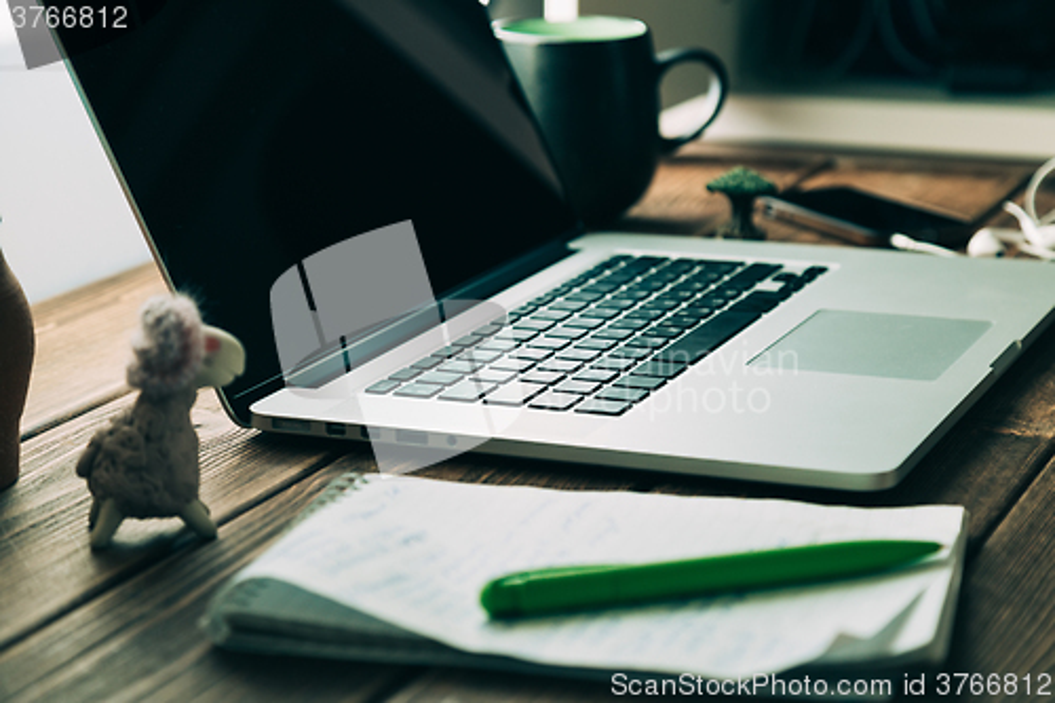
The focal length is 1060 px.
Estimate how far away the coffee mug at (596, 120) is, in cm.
98.6
